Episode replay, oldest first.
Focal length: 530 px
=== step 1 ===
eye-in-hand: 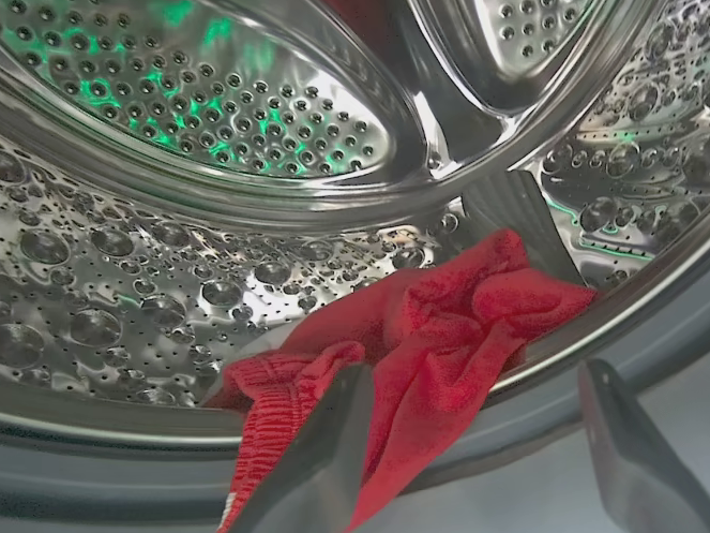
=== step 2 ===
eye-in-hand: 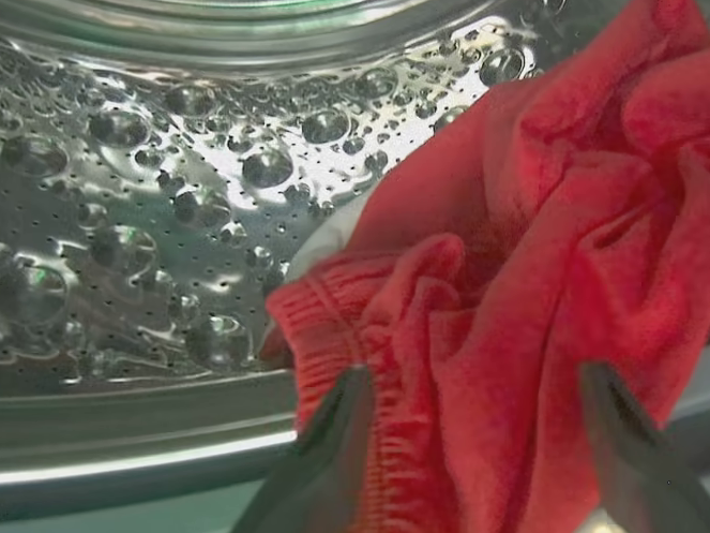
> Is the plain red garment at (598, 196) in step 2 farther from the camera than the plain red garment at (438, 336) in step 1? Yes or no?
No
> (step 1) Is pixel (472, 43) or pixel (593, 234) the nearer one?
Pixel (593, 234)
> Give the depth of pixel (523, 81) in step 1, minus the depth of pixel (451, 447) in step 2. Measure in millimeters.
257 mm
